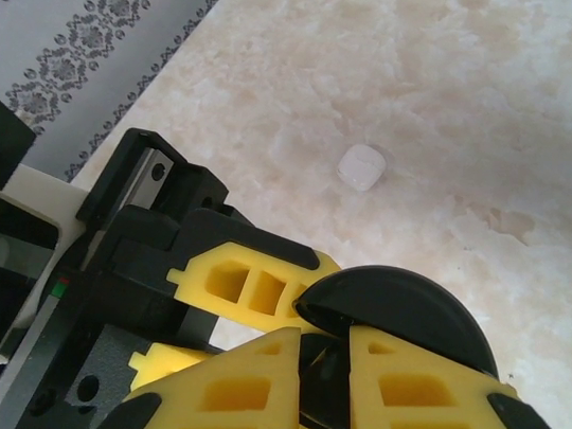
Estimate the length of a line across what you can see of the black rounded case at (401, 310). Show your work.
Real size ≈ 3.9 cm
Edges: (311, 287), (482, 331)
Size in pixels = √((482 - 311)² + (331 - 287)²) = 177 px
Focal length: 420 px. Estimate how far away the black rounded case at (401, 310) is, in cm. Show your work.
Distance from the camera = focal length · real size / size in pixels = 420 · 3.9 / 177 = 9.3 cm
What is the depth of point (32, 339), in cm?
11.1
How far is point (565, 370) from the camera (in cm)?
32.9
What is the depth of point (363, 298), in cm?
9.3
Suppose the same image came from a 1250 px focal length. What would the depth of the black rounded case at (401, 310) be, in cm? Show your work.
Distance from the camera = focal length · real size / size in pixels = 1250 · 3.9 / 177 = 27.5 cm
